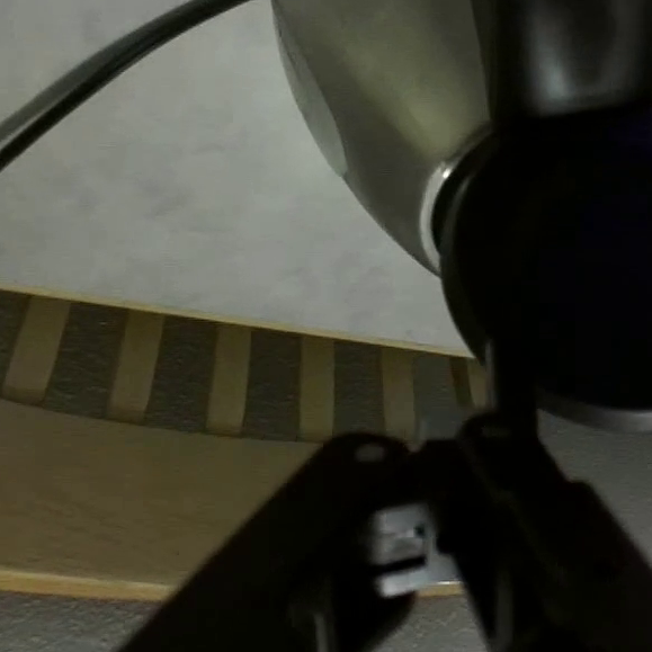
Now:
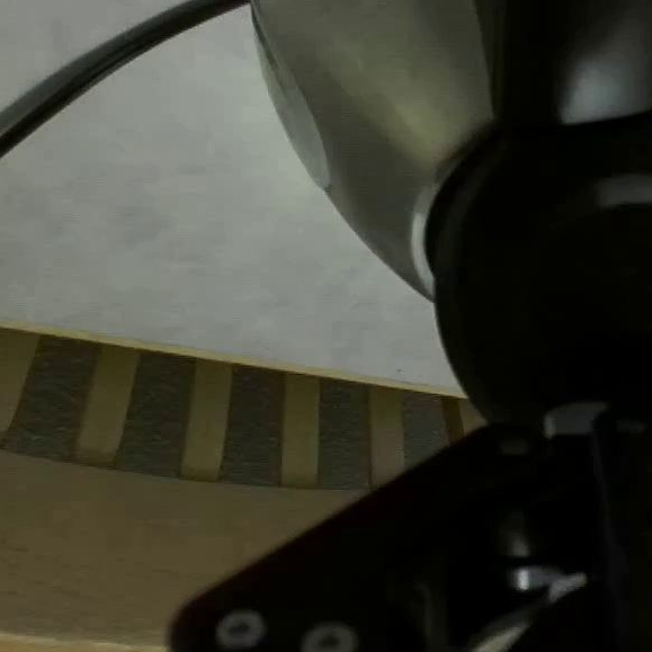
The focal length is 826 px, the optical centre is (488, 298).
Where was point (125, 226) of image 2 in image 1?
[151, 200]
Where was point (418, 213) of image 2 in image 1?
[425, 201]
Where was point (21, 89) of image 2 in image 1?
[55, 74]
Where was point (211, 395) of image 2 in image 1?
[232, 357]
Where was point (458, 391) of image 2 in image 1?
[466, 352]
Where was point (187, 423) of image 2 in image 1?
[211, 383]
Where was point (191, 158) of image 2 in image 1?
[213, 136]
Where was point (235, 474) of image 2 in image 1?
[255, 430]
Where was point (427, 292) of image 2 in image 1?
[434, 268]
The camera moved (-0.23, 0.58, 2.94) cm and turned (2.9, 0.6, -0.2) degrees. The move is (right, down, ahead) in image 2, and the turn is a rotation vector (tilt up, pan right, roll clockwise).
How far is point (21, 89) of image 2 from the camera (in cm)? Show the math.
In image 1: (55, 74)
Lens distortion: small
Corrected for the turn = (55, 74) rotated by (-2.9, -0.6, 0.2) degrees = (50, 116)
Disparity in x = 50 − 21 = 29 px
Pixels from centre = 50 − 488 = -438 px
Depth = (focal length × move right − pixels from centre × move ahead) ÷ disparity = (826 × (-0.23) − (-438) × 2.94) ÷ 29 = (-189.98 − (-1287.72)) ÷ 29 = 1097.74 ÷ 29 = 37.9 cm
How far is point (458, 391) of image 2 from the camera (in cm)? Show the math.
In image 1: (466, 352)
Lens distortion: small
Corrected for the turn = (466, 352) rotated by (-2.9, -0.6, 0.2) degrees = (457, 394)
Disparity in y = 394 − 391 = 3 px, too small to triangulate
Estimated depth ≈ 60.2 cm
